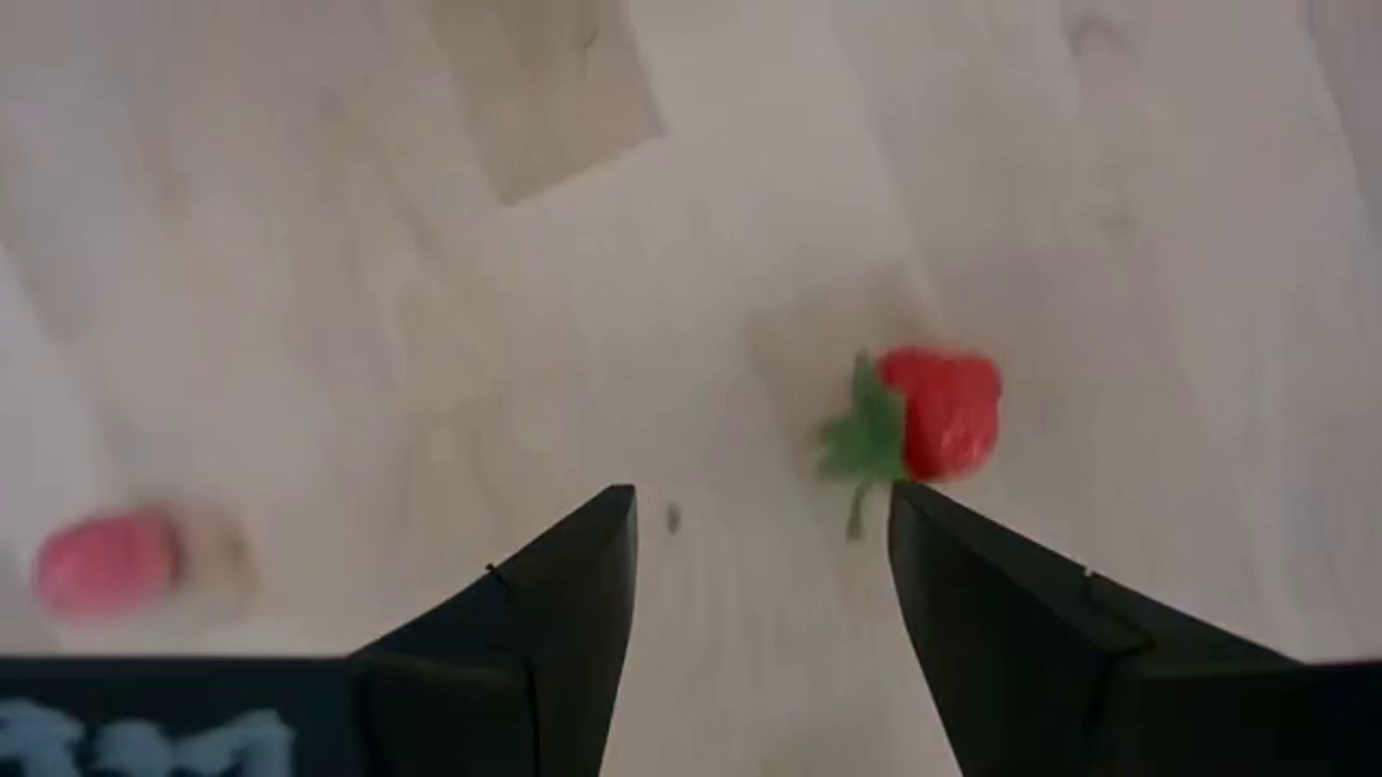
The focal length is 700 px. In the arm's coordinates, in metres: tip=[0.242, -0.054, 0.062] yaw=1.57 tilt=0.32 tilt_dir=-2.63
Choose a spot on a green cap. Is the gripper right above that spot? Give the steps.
Green cap: at (871, 432)
Going straight down, the gripper lands at: (779, 444)
Offset right in the picture ≈ 0.022 m
Offset up in the picture ≈ 0.003 m
Picture right, in the arm's axes = (cos(yaw), sin(yaw)) = (cos(1.57), sin(1.57)) = (0.001, 1.000)
Picture up, in the arm's axes = (-sin(yaw), cos(yaw)) = (-1.000, 0.001)
Move = offset right × picture right + offset up × picture up = 0.022 × (0.001, 1.000) + 0.003 × (-1.000, 0.001) = (-0.003, 0.022) m
Goal = tip + move = (0.242, -0.054) + (-0.003, 0.022) = (0.239, -0.032) m
Distance to move = √((-0.003)² + 0.022²) = 0.022 m
Lined up (within 0.02 m)? 0.022 ≥ 0.02, so no
